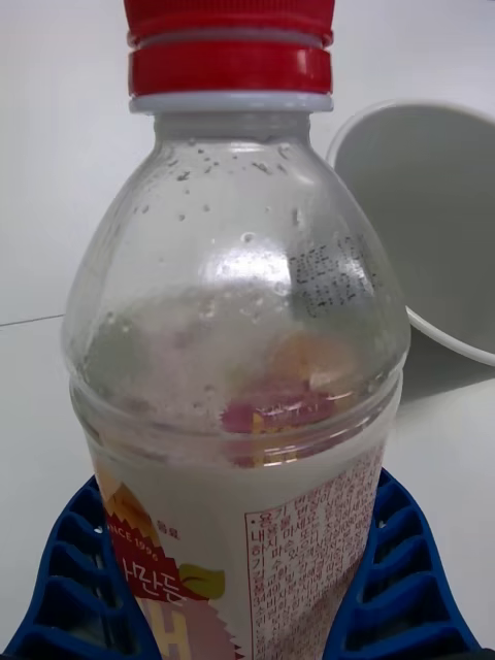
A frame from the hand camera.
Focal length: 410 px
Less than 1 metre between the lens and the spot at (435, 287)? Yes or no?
Yes
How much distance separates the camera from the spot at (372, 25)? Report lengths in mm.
728 millimetres
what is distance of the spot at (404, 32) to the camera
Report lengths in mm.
738 millimetres
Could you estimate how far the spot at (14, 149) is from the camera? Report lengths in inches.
19.0 inches
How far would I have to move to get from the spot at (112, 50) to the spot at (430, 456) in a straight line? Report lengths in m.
0.694 metres
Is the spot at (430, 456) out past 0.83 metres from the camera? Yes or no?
No
